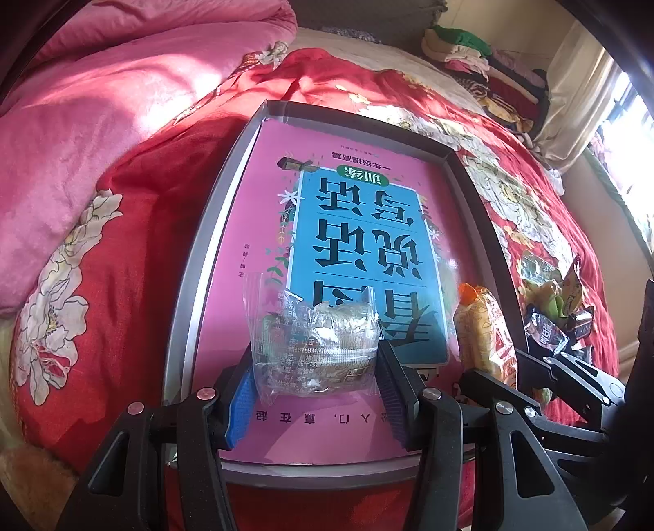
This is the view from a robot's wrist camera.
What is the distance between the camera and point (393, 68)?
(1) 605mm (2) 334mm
1
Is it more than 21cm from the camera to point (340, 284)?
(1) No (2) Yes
1
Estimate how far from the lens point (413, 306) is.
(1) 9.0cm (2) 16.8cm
2
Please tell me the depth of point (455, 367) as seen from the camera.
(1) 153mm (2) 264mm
1
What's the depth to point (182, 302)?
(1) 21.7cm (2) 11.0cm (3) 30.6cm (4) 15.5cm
2
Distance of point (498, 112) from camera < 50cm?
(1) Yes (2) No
2
